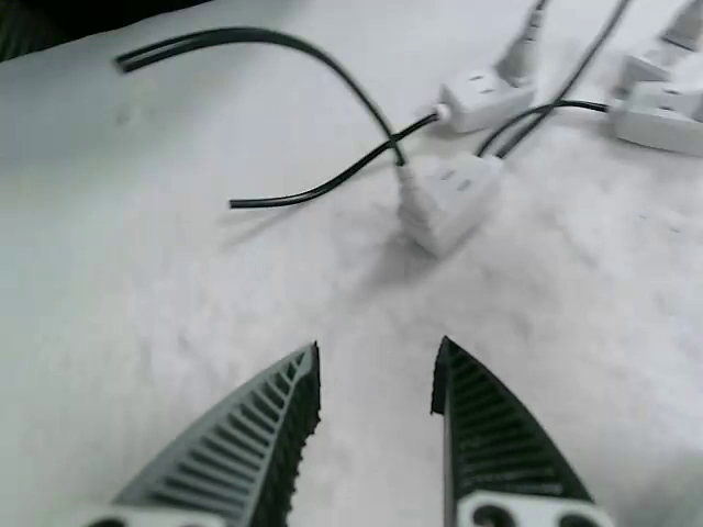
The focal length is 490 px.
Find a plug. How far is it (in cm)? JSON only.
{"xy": [445, 203], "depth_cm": 23.2}
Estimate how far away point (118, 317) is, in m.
0.271
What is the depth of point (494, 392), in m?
0.105
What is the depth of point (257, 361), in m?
0.241
